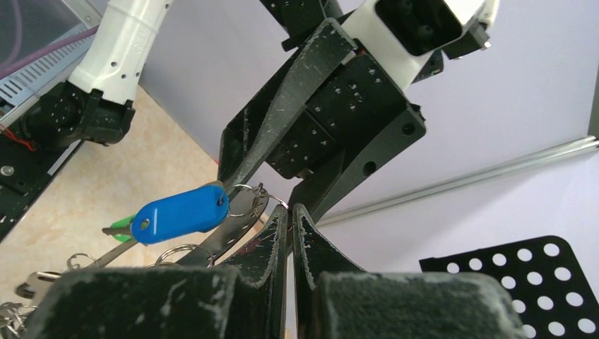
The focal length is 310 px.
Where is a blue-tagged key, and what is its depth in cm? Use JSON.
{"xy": [190, 212], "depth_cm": 14.0}
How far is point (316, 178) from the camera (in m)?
0.203
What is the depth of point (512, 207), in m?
0.827
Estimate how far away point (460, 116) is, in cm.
77.8
